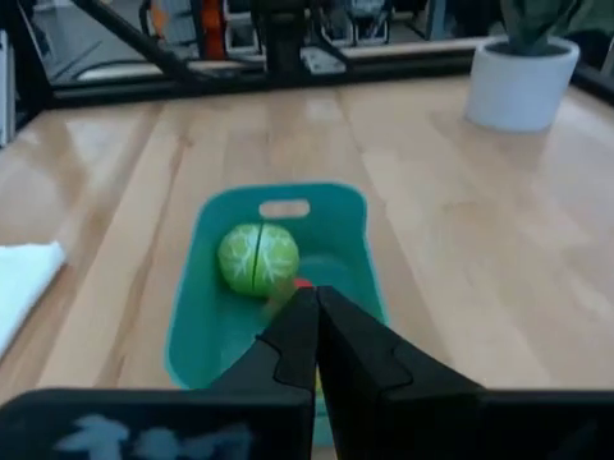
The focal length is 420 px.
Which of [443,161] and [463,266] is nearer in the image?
[463,266]

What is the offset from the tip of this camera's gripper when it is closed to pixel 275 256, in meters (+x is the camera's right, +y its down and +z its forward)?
(-0.021, -0.003, 0.145)

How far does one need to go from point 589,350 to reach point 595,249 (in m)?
0.097

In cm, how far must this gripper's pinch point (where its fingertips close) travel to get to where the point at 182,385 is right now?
9.0

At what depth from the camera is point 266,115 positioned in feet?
1.714

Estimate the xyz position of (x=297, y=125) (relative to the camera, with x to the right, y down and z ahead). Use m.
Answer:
(-0.012, -0.124, 0.497)

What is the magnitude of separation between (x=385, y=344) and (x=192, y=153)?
0.413 m

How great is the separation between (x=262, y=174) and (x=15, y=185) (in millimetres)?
256

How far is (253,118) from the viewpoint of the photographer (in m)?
0.520

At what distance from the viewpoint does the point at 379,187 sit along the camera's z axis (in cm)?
38.1

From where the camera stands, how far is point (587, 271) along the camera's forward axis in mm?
292

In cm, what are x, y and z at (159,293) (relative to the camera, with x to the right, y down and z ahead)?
(-10.3, 4.4, 28.2)

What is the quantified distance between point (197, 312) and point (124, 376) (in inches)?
2.45

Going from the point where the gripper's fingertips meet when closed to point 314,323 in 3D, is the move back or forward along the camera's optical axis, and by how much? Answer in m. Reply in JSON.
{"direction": "back", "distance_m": 0.028}

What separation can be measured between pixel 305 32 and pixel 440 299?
1.434ft

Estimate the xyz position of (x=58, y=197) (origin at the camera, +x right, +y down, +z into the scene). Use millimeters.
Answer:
(-240, -32, 383)

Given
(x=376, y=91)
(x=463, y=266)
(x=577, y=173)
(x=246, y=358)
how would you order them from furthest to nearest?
(x=376, y=91) → (x=577, y=173) → (x=463, y=266) → (x=246, y=358)

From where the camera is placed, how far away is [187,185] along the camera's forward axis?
1.291 feet

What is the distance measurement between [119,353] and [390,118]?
39.4 cm

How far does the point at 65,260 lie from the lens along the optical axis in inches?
12.21

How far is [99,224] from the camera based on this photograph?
1.137ft

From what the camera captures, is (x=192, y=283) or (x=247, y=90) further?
(x=247, y=90)

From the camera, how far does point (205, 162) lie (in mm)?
431

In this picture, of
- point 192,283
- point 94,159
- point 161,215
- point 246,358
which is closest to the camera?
point 246,358

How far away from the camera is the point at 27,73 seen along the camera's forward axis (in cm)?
53.2

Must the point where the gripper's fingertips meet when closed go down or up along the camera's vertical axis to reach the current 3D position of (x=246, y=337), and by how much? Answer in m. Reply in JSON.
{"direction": "down", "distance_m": 0.046}

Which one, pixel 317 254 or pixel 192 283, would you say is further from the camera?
pixel 317 254
